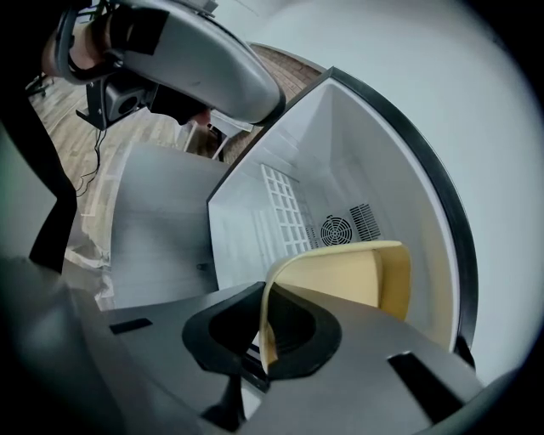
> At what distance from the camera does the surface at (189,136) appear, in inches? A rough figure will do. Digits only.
40
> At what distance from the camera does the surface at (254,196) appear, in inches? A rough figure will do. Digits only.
16
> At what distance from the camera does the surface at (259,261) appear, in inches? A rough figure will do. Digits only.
17
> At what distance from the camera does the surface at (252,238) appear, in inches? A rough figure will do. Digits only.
17
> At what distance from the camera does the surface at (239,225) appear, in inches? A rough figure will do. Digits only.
17
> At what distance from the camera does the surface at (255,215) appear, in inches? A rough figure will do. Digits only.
19
